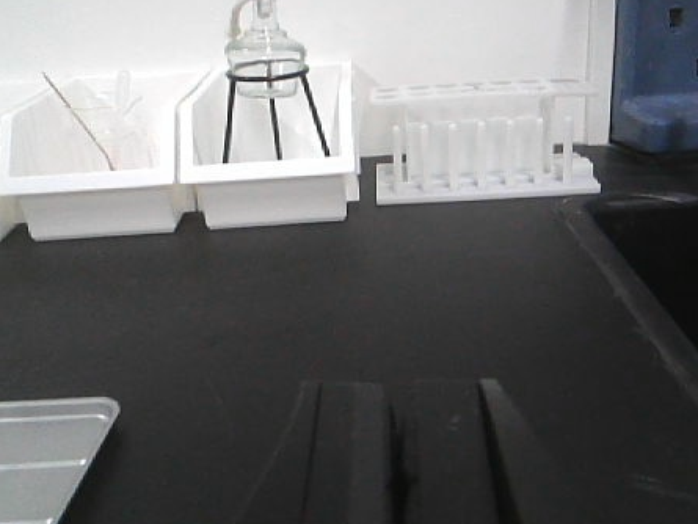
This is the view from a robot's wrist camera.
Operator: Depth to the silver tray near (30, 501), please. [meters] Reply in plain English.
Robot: The depth is 0.39 m.
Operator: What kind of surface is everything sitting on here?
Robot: Everything is on a dark, black countertop that looks like a lab bench.
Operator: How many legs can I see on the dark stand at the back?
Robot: Three legs are visible on the stand.
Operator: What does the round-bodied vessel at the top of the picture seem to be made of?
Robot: It seems to be made of clear glass.
